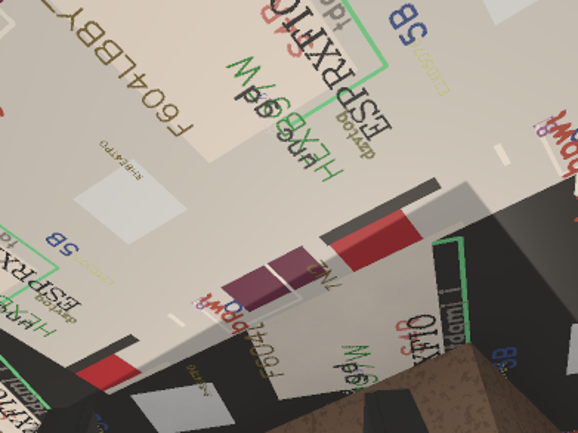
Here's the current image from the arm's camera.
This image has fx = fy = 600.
Q: What depth does the camera see point 48,178 at?
A: 8.7 inches
Q: What depth does the camera see point 459,56 at?
A: 7.7 inches
Q: What depth does the camera see point 354,176 at?
A: 8.8 inches
Q: What depth does the camera see point 575,296 at?
A: 10.8 inches
Q: What depth does the camera see point 25,407 at?
A: 12.6 inches
Q: What depth does the camera see point 501,220 at?
A: 9.5 inches
Q: Tell me the distance between the camera and point 133,234.
A: 9.5 inches
